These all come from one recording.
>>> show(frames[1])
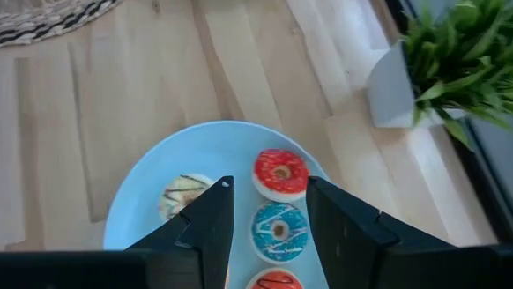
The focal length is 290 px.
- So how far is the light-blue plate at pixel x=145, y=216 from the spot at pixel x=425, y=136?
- 293mm
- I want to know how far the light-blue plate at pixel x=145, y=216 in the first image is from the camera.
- 219mm
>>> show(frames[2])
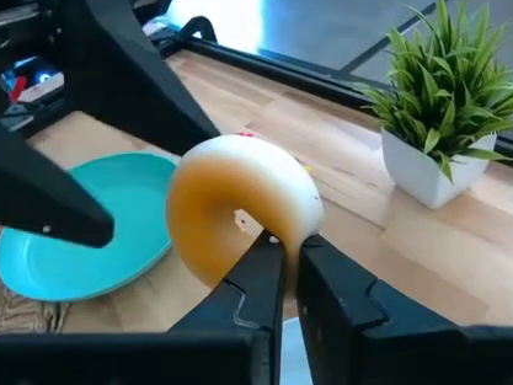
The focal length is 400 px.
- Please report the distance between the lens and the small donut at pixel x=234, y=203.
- 104mm
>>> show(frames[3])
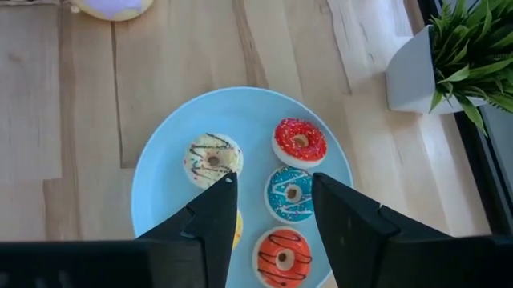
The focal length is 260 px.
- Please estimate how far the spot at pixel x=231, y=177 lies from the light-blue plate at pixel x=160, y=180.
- 133mm
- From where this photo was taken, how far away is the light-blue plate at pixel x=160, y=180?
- 214mm
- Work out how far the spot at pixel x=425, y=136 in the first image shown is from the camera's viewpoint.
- 314mm
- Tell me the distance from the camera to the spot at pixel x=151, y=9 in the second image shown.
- 178mm
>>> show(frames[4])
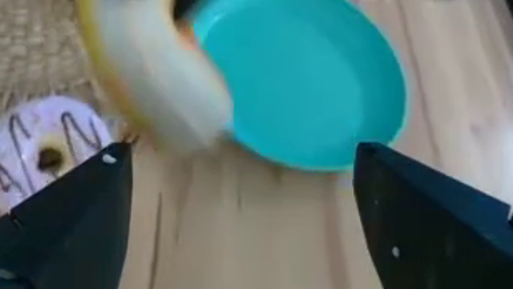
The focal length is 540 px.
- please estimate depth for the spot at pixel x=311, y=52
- 460mm
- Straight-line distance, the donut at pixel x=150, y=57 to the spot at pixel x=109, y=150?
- 20mm
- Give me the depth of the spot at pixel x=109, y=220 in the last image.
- 85mm
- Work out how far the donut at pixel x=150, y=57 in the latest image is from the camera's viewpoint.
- 95mm
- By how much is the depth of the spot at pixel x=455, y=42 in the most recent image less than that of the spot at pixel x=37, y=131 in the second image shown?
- 83mm
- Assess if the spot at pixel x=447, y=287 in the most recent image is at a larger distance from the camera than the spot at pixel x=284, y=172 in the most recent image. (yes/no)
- no
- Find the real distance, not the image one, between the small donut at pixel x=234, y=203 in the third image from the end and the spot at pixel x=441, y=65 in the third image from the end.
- 227mm
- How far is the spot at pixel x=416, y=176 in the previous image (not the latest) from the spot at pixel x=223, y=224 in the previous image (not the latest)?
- 270mm
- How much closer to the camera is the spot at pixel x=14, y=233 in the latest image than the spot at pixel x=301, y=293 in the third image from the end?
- 26mm
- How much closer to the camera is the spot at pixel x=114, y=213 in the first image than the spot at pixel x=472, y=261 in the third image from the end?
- 107mm
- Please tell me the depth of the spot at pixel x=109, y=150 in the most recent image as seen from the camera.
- 101mm
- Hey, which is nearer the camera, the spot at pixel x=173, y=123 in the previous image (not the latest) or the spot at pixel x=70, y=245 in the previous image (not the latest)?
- the spot at pixel x=70, y=245 in the previous image (not the latest)
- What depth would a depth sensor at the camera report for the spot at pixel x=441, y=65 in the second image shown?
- 268mm
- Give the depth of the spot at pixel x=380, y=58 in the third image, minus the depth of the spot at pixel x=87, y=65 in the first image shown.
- 47mm
